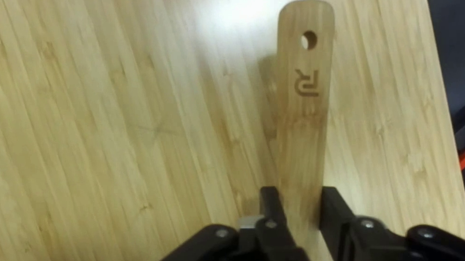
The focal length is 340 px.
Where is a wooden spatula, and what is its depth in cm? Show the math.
Location: (305, 102)
Edge pixels: (278, 122), (326, 124)
Size in pixels = sqrt((326 - 278)**2 + (124 - 122)**2) = 48 px
Actual size ~ 2.1 cm
Depth = focal length * actual size / size in pixels = 340 * 2.1 / 48 = 14.9 cm
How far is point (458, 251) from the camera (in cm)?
11.0
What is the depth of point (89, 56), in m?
0.185
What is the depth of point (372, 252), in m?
0.103
